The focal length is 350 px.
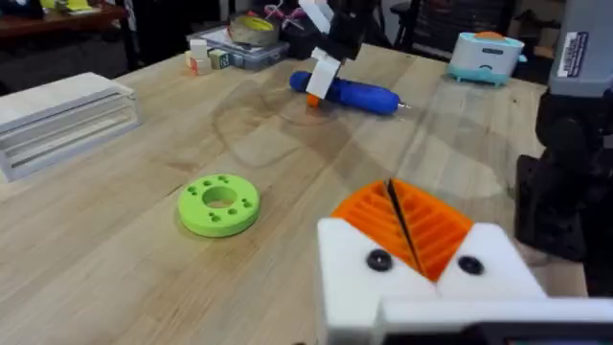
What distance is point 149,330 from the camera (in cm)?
28.4

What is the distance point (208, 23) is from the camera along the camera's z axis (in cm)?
245.4

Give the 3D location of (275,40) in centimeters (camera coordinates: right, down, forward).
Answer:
(-6.3, -29.9, 77.3)

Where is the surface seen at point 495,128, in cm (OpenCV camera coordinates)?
(34.1, -8.3, 61.9)

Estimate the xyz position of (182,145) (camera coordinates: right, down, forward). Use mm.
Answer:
(-173, -44, 496)

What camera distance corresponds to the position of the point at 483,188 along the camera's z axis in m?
0.476

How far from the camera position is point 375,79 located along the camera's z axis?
2.487 ft

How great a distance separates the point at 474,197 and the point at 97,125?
529mm

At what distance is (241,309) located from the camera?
0.306 metres

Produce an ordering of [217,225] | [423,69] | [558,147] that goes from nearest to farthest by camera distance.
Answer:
[217,225], [558,147], [423,69]

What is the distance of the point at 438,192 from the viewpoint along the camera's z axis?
1.514 feet

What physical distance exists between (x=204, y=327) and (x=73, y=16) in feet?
4.610

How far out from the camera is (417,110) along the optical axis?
65.2 centimetres

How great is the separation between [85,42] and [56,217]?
11.562 feet

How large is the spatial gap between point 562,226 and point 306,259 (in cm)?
30.8

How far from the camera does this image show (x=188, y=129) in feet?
1.738

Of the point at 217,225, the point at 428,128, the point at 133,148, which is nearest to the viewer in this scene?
the point at 217,225

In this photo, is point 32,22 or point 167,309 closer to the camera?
point 167,309

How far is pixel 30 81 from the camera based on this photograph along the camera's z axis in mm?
2484

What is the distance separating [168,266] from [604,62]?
18.09 inches

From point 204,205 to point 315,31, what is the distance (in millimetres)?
581

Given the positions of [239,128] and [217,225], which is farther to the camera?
[239,128]

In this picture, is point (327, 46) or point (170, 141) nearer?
point (170, 141)
